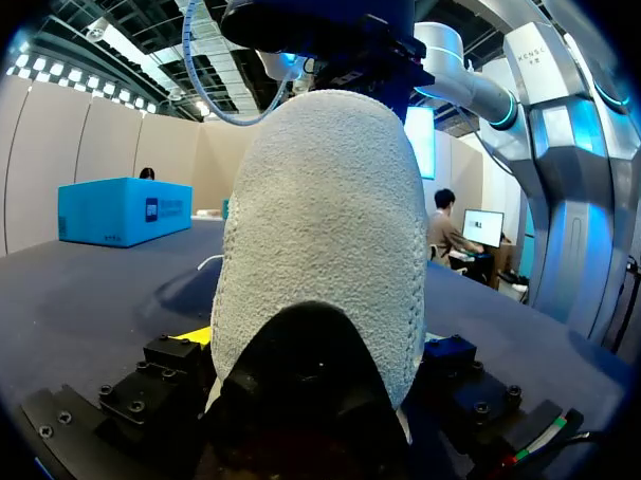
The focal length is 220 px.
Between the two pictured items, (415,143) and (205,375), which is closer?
(205,375)

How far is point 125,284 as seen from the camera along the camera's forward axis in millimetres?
178

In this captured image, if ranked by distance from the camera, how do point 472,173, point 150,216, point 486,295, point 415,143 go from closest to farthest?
point 486,295, point 150,216, point 415,143, point 472,173

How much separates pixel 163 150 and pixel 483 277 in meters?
3.77

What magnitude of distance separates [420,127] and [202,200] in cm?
242.5

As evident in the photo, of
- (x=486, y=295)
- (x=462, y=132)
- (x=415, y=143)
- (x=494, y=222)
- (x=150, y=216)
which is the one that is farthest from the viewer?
(x=462, y=132)

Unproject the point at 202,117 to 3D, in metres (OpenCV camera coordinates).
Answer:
(-2.886, -3.053, 4.386)

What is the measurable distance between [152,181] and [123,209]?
121 mm

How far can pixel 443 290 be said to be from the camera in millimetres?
275

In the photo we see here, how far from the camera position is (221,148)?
2.31 meters

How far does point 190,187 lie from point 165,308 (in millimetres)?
601

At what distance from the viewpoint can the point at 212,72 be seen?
133.01 inches

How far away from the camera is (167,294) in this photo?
185mm

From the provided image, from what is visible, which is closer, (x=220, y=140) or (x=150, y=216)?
(x=150, y=216)

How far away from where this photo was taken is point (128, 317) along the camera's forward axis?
0.12m

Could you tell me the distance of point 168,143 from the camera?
197.8 centimetres

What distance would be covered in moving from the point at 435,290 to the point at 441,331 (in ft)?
0.40

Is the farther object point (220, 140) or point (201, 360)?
point (220, 140)

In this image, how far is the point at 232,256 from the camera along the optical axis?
0.06m

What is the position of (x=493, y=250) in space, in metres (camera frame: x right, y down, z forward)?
(1.889, 0.103, 1.904)

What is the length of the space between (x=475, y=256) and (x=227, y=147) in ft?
9.63

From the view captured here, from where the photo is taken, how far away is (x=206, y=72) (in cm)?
333.6

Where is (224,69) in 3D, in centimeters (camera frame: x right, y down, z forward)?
(-184.7, -340.4, 316.8)
